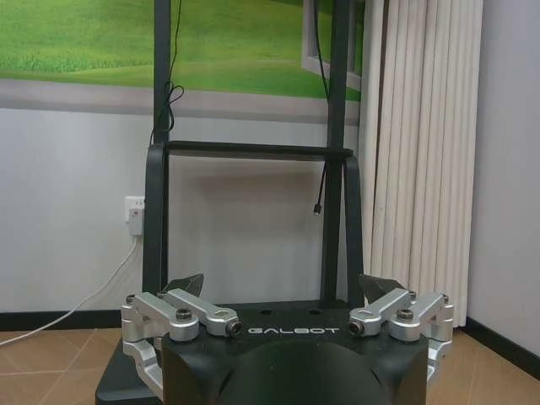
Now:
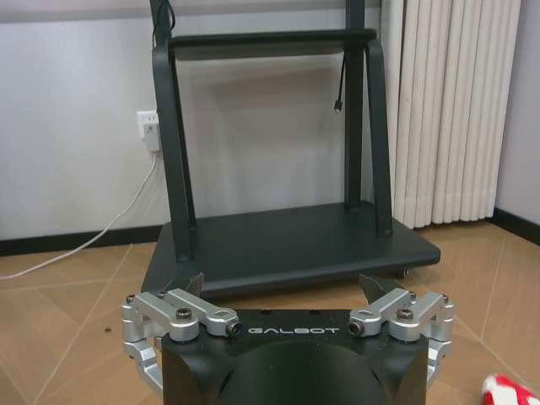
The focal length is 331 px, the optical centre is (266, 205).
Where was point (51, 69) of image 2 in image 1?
[51, 151]
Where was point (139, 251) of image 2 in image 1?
[103, 337]
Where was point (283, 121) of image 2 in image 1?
[266, 217]
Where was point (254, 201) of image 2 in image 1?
[230, 292]
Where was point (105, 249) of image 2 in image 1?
[66, 332]
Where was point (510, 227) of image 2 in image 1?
[483, 340]
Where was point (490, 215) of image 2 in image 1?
[463, 324]
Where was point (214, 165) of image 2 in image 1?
[194, 254]
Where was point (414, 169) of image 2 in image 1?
[388, 274]
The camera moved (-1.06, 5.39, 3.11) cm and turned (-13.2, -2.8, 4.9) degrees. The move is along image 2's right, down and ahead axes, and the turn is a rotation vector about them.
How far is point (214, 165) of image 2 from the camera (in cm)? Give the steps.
In image 1: (194, 254)
Lens distortion: small
Corrected for the turn = (194, 254) rotated by (13.2, 2.8, -4.9) degrees = (213, 182)
Disparity in y = 182 - 165 = 17 px
Pixels from centre = 182 - 205 = -23 px
Depth = (focal length × move down - pixels from centre × move ahead) / disparity = (331 × 5.39 - (-23) × 3.11) / 17 = (1784.09 - (-71.53)) / 17 = 1855.62 / 17 = 109.2 cm
